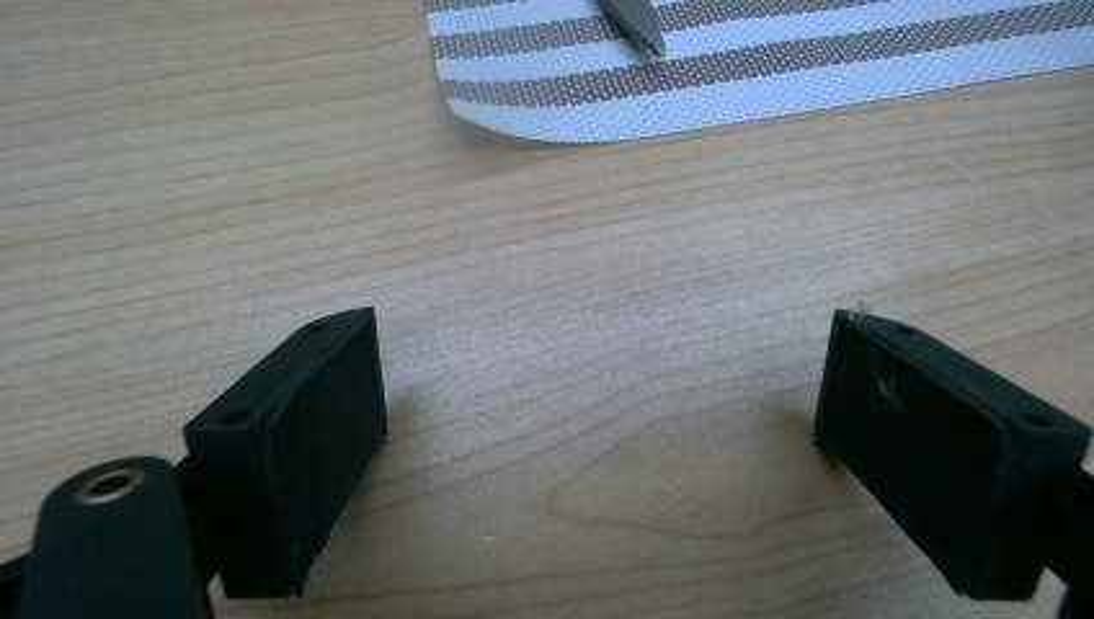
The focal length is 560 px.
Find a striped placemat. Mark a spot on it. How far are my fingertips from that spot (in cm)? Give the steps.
Where the fingertips would meet: pixel (595, 347), depth ~ 11.4 cm
Striped placemat: pixel (548, 81), depth ~ 14.5 cm
Forward = object depth - fingertip depth = 14.5 - 11.4 = 3.1 cm
Right of the fingertips ~ -0.9 cm
Down from the fingertips ~ -6.7 cm
Total distance = sqrt(forward**2 + right**2 + down**2) = sqrt(3.1**2 + (-0.9)**2 + (-6.7)**2) = 7.4 cm
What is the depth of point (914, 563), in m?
0.092
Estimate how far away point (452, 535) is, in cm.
9.4
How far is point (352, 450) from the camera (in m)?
0.080
